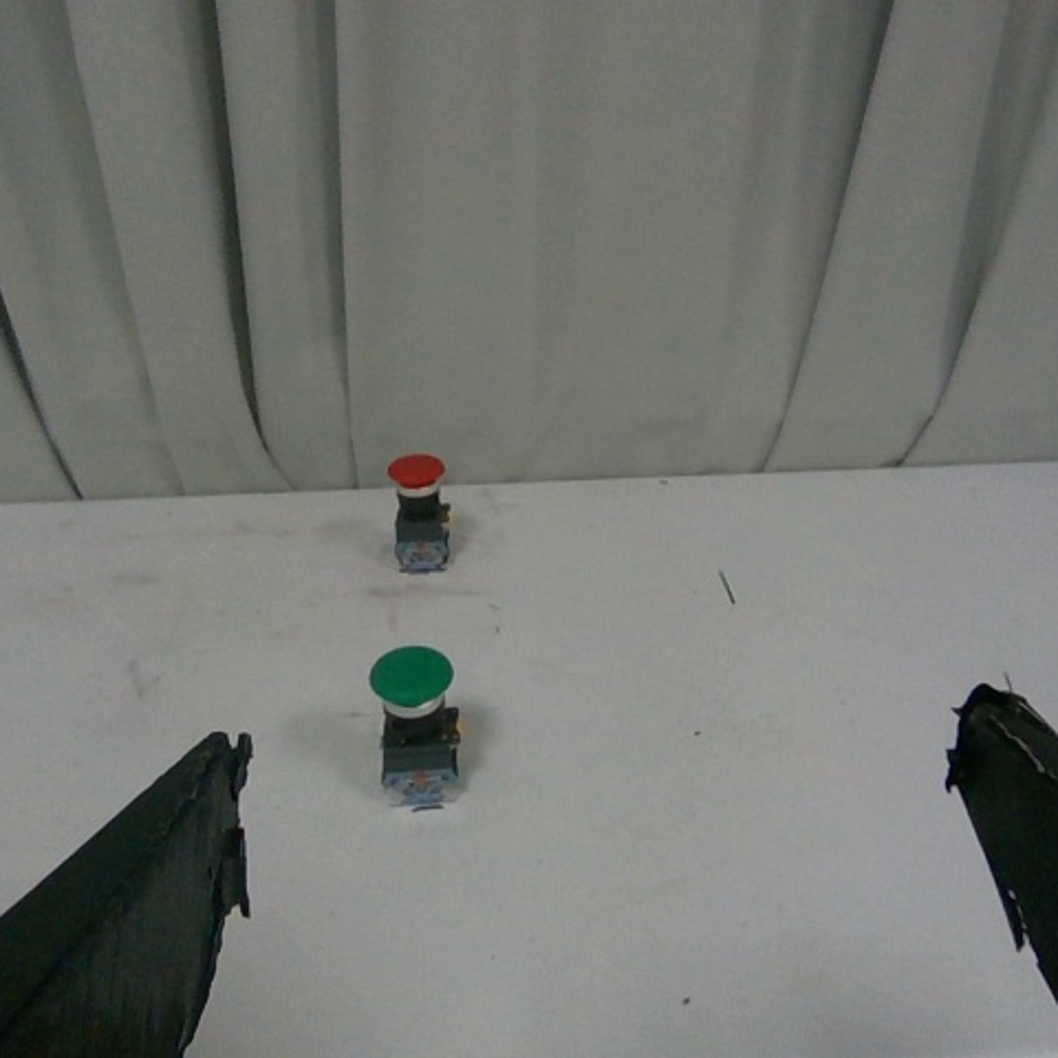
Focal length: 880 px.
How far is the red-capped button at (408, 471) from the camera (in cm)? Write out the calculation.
Physical size ≈ 3.7 cm
Endpoints: (389, 471), (444, 471)
Size in the image = 444 − 389 = 55 px
Distance = focal length × physical size ÷ size in the image = 880 × 3.7 ÷ 55 = 59.2 cm
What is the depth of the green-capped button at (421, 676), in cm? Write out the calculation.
Physical size ≈ 3.7 cm
Endpoints: (371, 676), (452, 676)
Size in the image = 452 − 371 = 81 px
Distance = focal length × physical size ÷ size in the image = 880 × 3.7 ÷ 81 = 40.2 cm
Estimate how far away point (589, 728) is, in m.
0.475
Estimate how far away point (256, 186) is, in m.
0.560
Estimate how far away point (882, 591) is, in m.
0.576
